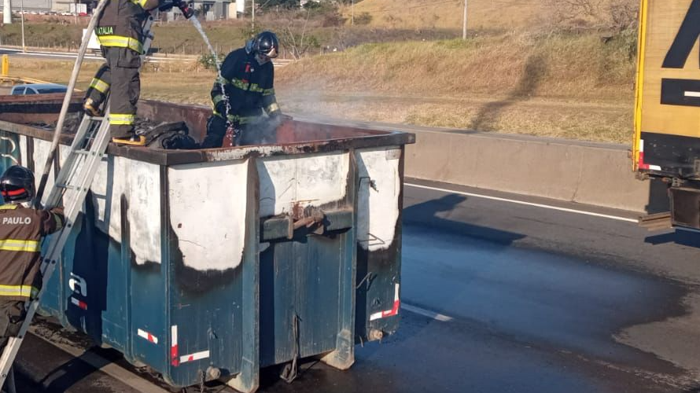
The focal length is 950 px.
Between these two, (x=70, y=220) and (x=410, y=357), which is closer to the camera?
(x=70, y=220)

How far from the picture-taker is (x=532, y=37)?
3137 cm

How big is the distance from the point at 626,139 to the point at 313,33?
114ft

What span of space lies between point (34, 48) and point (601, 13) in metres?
53.7

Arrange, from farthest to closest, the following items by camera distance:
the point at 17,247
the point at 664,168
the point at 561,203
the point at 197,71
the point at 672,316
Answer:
the point at 197,71 > the point at 561,203 > the point at 664,168 > the point at 672,316 > the point at 17,247

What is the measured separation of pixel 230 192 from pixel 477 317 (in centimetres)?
346

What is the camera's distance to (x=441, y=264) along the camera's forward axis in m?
10.6

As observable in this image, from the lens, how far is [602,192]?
14.7 metres

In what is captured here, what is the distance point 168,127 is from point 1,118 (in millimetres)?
3107

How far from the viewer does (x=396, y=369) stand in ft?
24.0

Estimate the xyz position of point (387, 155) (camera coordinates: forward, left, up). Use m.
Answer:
(7.09, -0.27, 0.31)

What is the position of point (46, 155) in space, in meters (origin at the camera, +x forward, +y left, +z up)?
(7.02, 2.30, 0.31)

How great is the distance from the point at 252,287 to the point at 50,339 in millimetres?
2455

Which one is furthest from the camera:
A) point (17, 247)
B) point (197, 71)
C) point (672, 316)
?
point (197, 71)

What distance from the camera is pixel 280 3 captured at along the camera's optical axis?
66132mm

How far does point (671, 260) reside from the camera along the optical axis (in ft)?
36.3

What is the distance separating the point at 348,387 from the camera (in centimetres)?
690

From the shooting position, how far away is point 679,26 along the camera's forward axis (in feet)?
34.2

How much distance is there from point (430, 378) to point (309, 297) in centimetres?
116

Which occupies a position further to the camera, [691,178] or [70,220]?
[691,178]

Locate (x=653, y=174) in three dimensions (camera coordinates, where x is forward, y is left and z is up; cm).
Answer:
(1089, -336, 25)

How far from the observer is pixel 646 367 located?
24.9 feet

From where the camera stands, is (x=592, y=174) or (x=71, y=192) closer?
(x=71, y=192)
